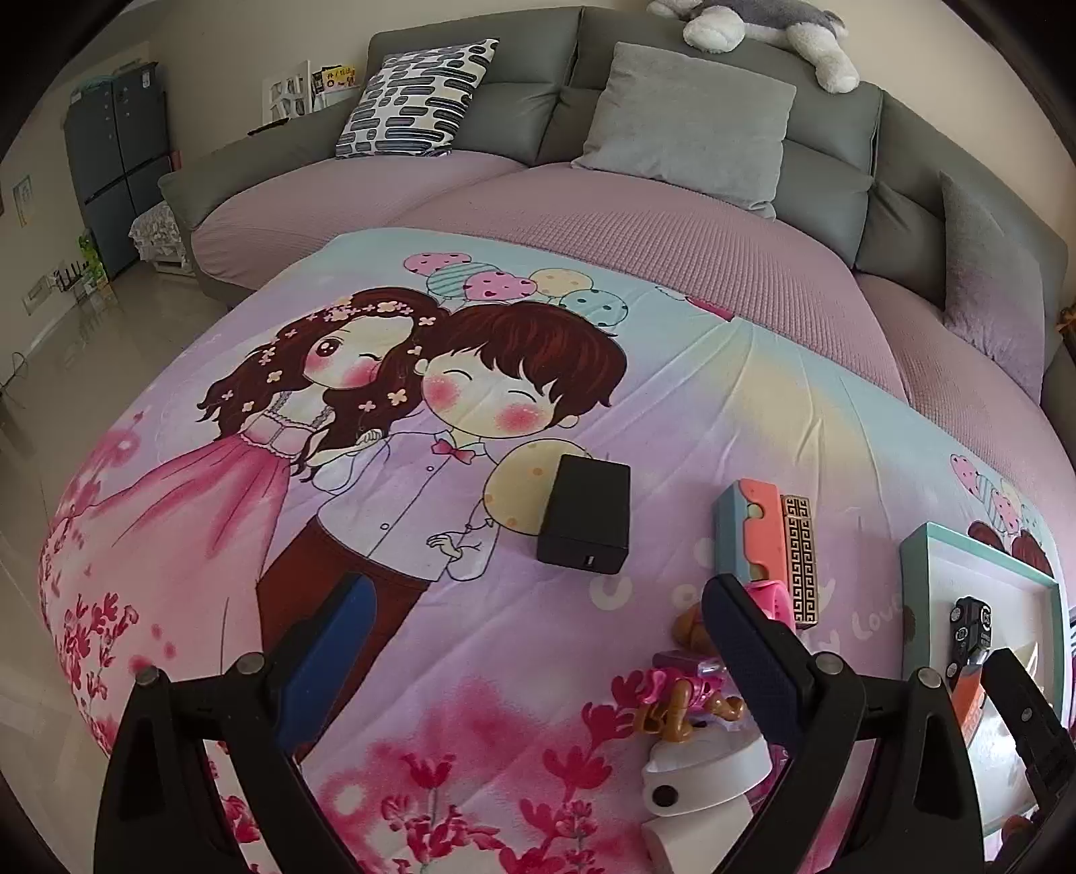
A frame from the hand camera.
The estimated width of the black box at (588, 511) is 3.9cm.
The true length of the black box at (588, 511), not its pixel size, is 5.6cm.
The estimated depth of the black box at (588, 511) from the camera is 19.1cm.
